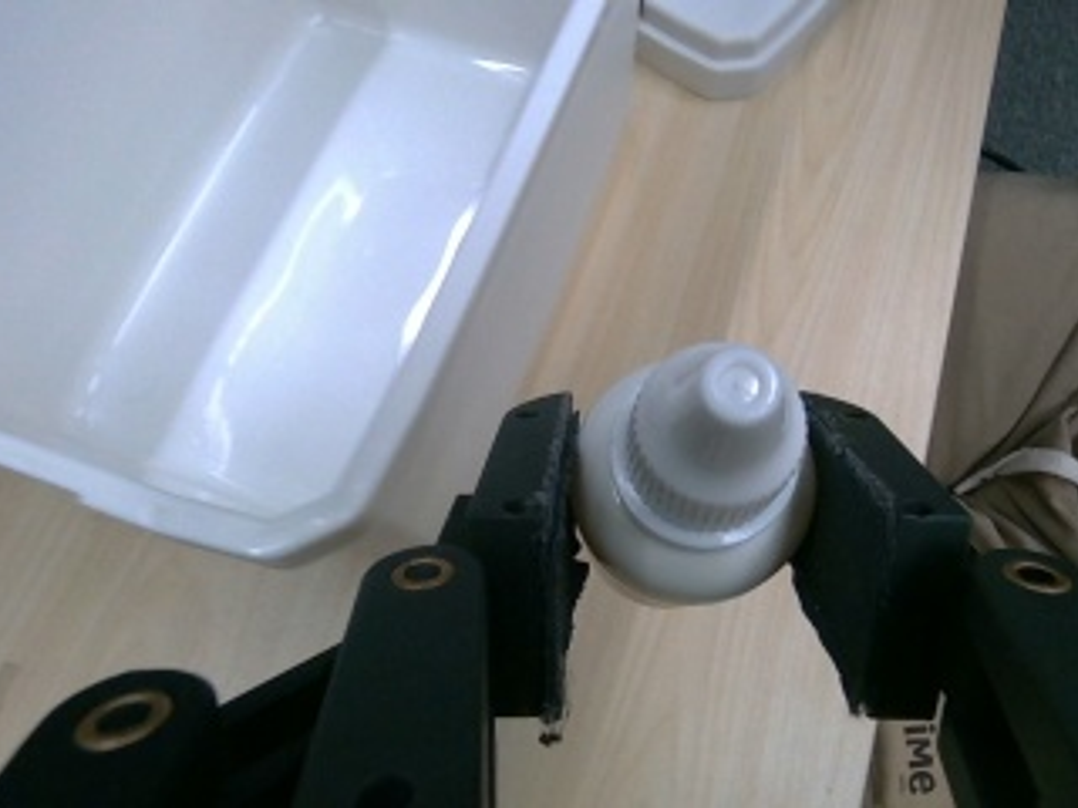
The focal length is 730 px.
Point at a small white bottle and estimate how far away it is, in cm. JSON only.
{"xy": [695, 469], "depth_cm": 8.1}
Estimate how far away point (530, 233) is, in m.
0.225
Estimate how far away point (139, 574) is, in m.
0.259
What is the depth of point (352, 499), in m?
0.138
